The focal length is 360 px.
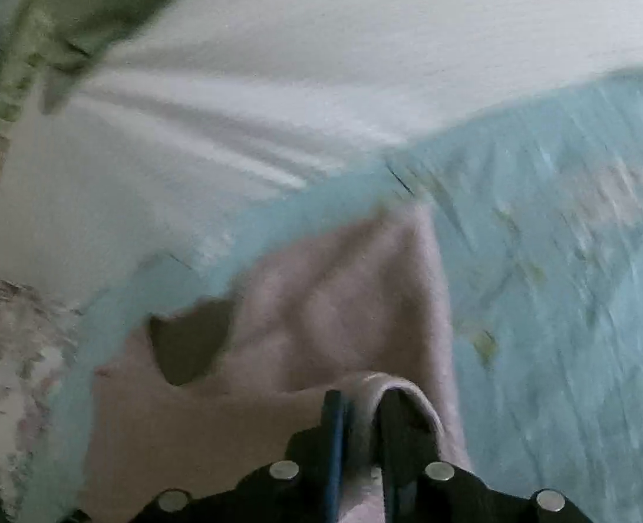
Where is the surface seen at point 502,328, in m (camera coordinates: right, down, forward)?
(0.098, 0.035, 0.177)

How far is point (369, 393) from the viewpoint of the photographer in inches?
4.25

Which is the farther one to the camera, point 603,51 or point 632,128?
point 603,51

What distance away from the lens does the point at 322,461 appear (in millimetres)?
78

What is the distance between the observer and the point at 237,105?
14.23 inches

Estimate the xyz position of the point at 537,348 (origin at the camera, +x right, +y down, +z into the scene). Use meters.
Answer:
(0.110, 0.042, 0.158)

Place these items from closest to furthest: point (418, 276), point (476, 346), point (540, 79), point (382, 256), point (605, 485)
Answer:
point (605, 485)
point (476, 346)
point (418, 276)
point (382, 256)
point (540, 79)

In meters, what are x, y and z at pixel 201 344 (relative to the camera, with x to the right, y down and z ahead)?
(-0.121, 0.079, 0.345)

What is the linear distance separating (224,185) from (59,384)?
1.833 ft

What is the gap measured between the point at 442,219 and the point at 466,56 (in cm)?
18.1

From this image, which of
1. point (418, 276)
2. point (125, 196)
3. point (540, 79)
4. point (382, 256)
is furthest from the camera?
point (125, 196)

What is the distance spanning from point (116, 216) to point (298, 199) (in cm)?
28.7

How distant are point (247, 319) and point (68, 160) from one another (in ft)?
1.23

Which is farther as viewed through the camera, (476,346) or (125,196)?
(125,196)

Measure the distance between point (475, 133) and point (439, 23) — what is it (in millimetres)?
116

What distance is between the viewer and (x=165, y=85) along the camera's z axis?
35.0cm

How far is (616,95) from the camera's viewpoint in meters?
0.22

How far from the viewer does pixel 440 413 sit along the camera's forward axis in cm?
15.4

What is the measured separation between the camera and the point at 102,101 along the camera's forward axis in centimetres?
35.8

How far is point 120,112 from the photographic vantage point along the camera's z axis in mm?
368

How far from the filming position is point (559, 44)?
25.5 centimetres

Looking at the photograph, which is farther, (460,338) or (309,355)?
(309,355)
